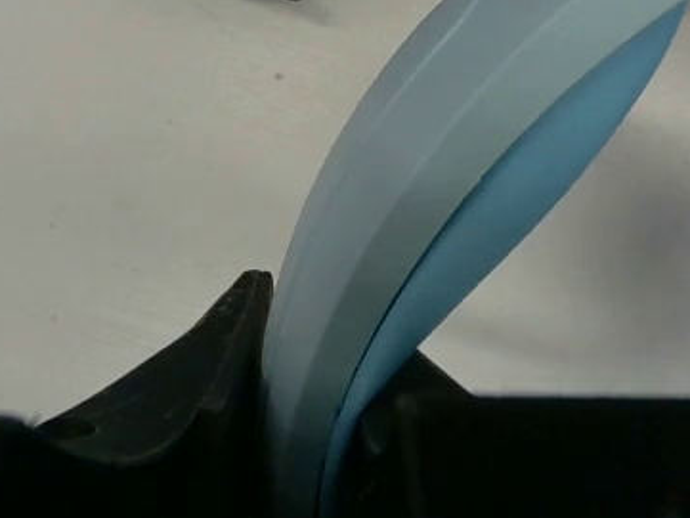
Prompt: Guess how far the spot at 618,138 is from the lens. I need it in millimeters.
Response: That's 321 mm.

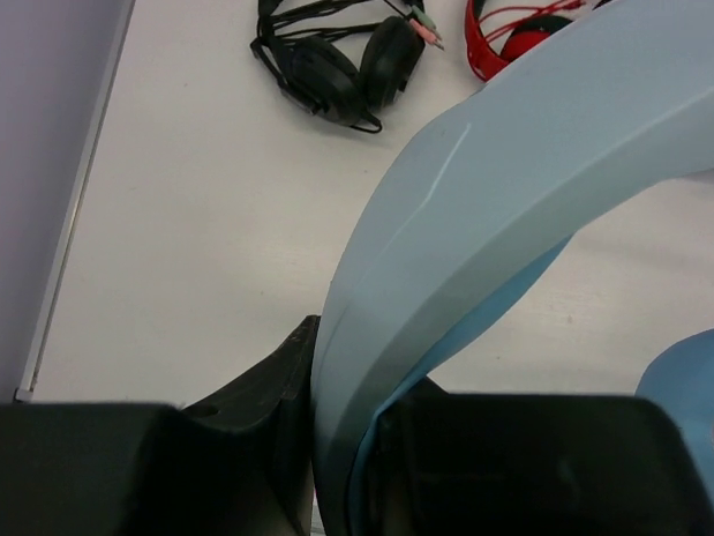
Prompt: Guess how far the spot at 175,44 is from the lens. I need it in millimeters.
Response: That's 487 mm.

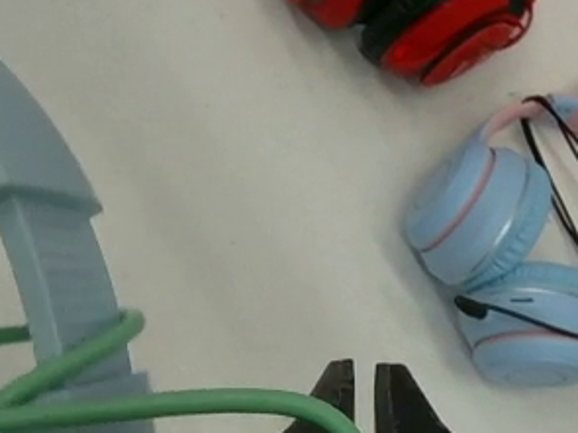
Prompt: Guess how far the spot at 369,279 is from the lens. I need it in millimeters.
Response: That's 437 mm.

